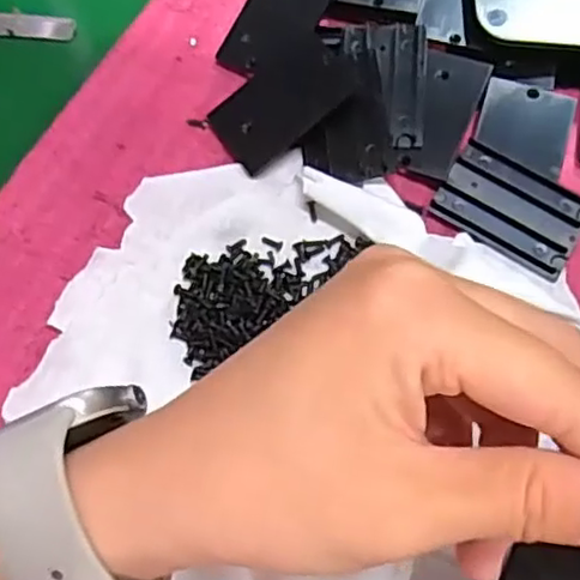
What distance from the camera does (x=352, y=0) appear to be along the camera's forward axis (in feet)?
1.040

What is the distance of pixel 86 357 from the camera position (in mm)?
268

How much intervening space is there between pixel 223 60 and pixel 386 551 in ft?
0.734

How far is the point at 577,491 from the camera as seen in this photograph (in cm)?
16.6

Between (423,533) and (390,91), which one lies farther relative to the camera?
(390,91)

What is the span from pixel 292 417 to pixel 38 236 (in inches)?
6.59

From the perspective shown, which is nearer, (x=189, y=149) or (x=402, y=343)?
(x=402, y=343)

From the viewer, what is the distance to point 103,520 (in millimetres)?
174

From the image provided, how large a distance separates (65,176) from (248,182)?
0.238ft

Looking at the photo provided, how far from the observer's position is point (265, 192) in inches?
11.53

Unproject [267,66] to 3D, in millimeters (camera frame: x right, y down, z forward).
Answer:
(-9, -91, 304)

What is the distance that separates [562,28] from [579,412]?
194 mm

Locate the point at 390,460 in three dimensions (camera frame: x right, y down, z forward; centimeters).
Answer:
(2.1, 3.6, 16.2)

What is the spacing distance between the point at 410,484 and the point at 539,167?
17.3cm

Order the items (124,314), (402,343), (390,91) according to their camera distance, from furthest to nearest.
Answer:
(390,91) → (124,314) → (402,343)

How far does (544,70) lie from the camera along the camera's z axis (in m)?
0.305

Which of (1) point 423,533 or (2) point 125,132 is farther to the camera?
(2) point 125,132

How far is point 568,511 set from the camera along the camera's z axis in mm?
167

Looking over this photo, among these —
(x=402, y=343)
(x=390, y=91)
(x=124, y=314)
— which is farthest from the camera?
(x=390, y=91)

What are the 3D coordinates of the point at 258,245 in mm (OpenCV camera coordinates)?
(-12, -17, 287)

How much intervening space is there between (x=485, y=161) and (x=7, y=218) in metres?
0.185

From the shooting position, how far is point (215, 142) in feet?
1.007

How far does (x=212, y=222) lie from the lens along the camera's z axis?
11.30 inches
